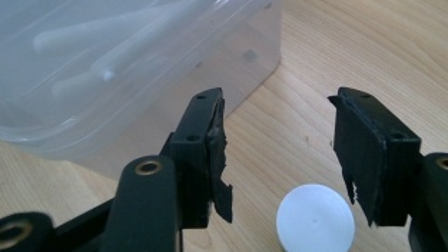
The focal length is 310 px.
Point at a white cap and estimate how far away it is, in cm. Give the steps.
Pixel: (314, 219)
Edge pixels: (276, 223), (354, 223)
Apparent size = 354 - 276 = 78 px
Real size: about 3.9 cm
Distance = focal length * real size / apparent size = 310 * 3.9 / 78 = 15.5 cm
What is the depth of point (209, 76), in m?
0.197
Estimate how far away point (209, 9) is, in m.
0.159
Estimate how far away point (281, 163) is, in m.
0.230
